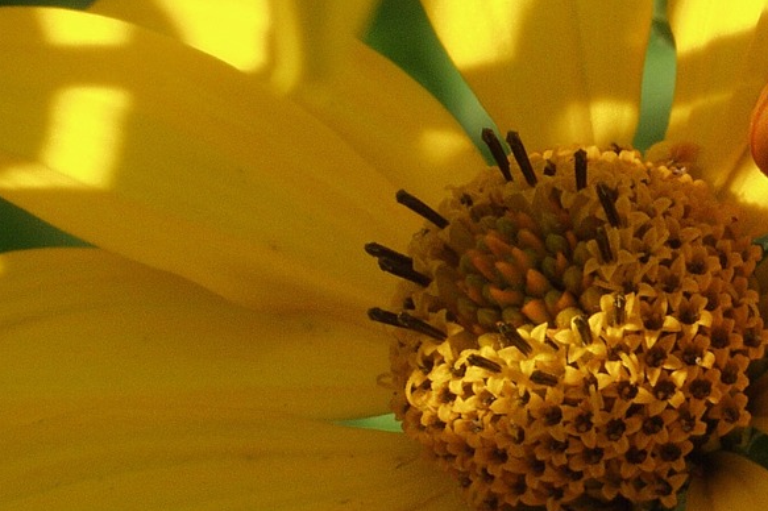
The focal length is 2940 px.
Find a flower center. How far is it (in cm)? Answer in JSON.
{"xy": [573, 329], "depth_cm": 13.8}
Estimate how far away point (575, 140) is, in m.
0.149
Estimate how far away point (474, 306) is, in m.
0.140
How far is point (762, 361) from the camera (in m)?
0.140
